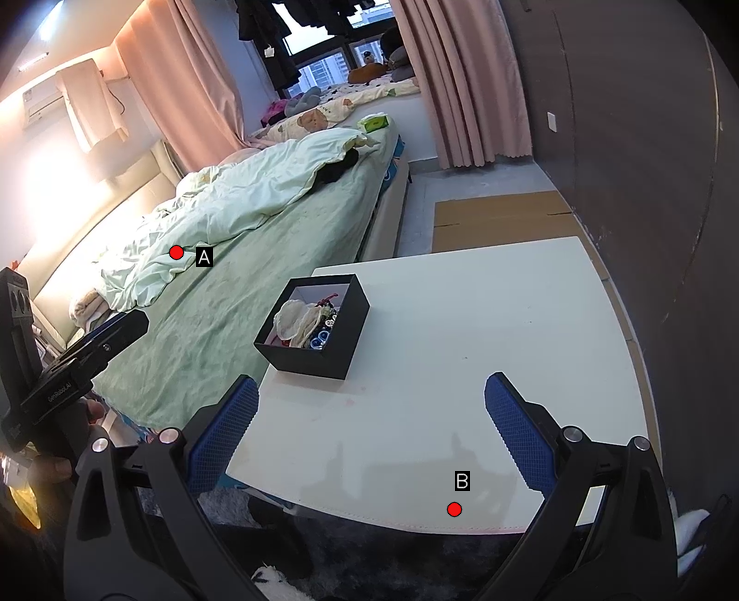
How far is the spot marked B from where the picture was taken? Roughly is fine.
Approx. 18 cm
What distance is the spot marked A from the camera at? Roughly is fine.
Approx. 85 cm
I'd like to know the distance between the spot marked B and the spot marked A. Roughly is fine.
Approx. 108 cm
